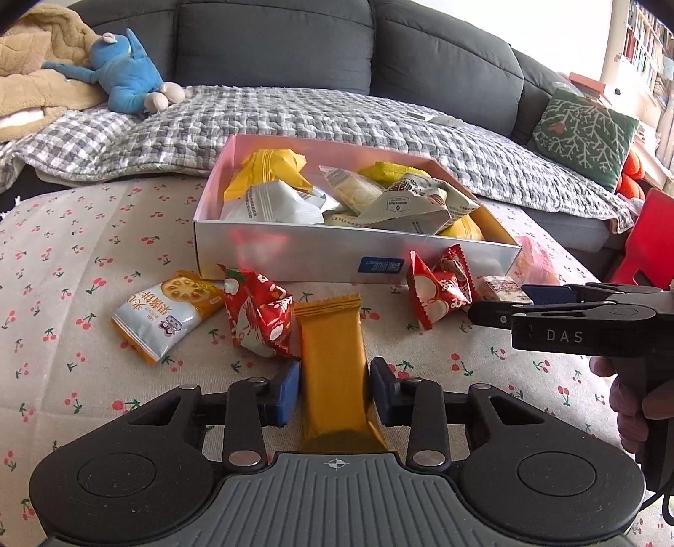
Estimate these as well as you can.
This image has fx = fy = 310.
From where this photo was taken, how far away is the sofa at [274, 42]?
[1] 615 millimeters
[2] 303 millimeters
1
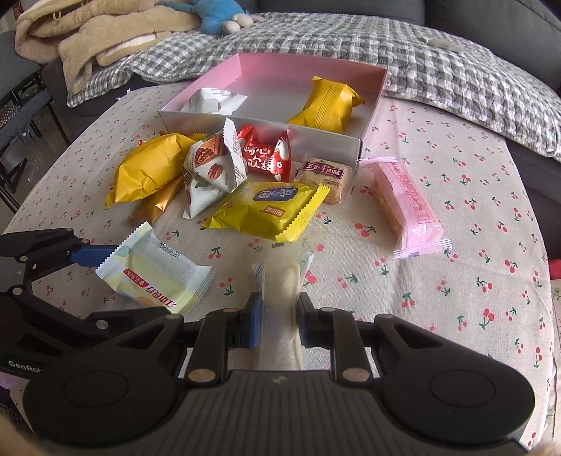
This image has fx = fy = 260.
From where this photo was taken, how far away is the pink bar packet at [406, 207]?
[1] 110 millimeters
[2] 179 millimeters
2
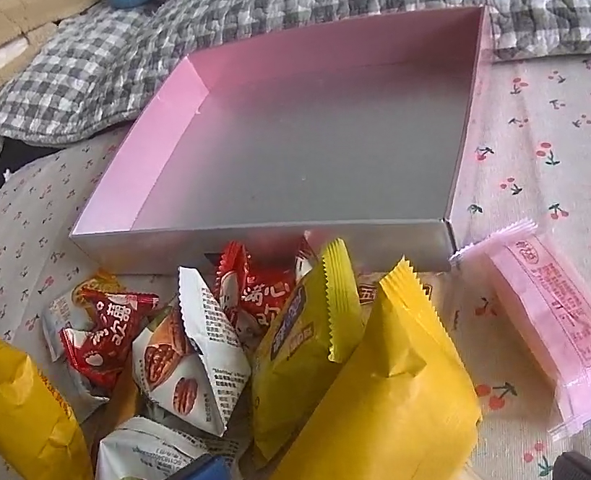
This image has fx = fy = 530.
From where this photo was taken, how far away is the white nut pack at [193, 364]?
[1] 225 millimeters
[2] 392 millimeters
1
